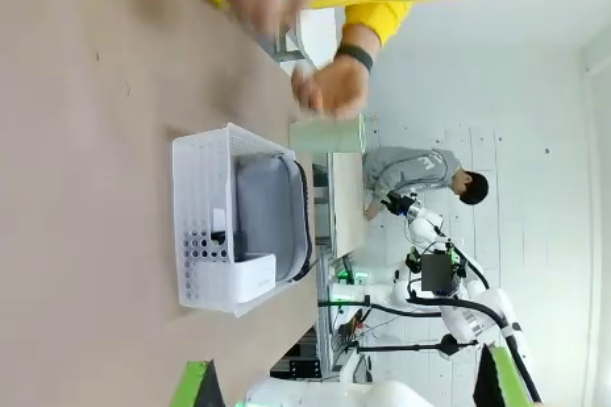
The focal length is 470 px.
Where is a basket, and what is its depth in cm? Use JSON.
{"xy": [199, 206], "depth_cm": 51.8}
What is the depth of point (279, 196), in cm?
70.6
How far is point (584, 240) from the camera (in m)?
3.55
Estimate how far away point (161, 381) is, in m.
0.48
